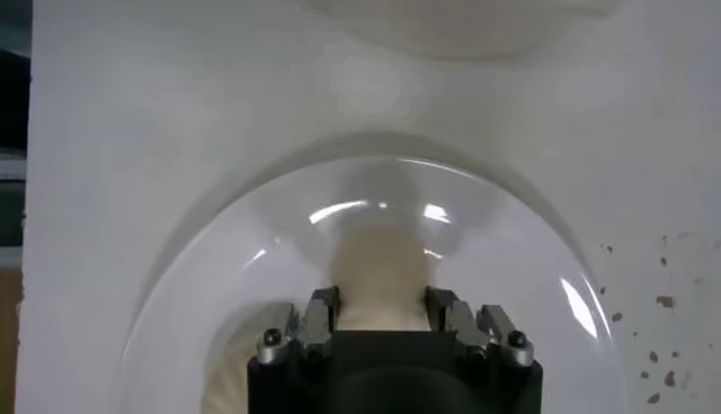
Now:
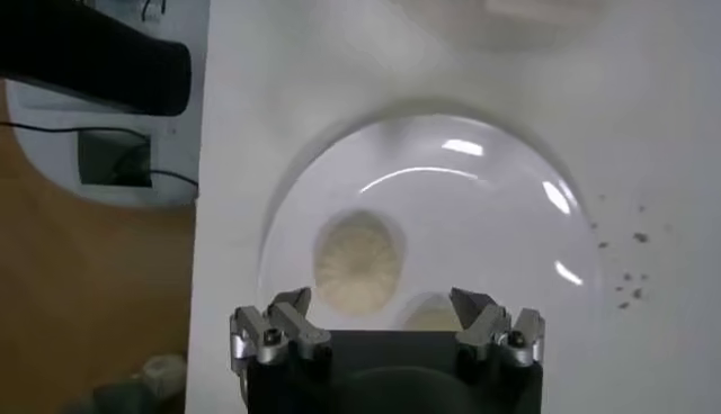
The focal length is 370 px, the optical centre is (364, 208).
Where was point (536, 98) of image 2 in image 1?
[516, 125]
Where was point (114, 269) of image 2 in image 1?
hidden
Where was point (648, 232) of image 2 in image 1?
[674, 294]
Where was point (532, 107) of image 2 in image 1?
[511, 137]
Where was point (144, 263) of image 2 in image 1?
hidden
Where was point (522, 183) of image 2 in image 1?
[506, 244]
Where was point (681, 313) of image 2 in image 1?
out of view
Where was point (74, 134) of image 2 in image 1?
out of view
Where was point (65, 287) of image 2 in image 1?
out of view
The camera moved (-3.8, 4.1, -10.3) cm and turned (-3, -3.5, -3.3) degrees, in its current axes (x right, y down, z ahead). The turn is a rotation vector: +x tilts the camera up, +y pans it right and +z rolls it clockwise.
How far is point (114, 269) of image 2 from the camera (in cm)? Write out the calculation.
In image 1: hidden, so can't triangulate
Depth ≈ 113.3 cm
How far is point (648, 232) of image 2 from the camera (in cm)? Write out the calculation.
In image 1: (674, 294)
Lens distortion: small
Corrected for the turn = (674, 294) rotated by (3, 3.5, 3.3) degrees = (705, 297)
Shift in y = 297 - 232 = 65 px
Pixels from centre = 297 - 208 = 89 px
Depth = (focal length * move down - pixels from centre * move ahead) / shift = (370 * 4.1 - 89 * (-10.3)) / 65 = (1517 - (-916.7)) / 65 = 2433.7 / 65 = 37.4 cm
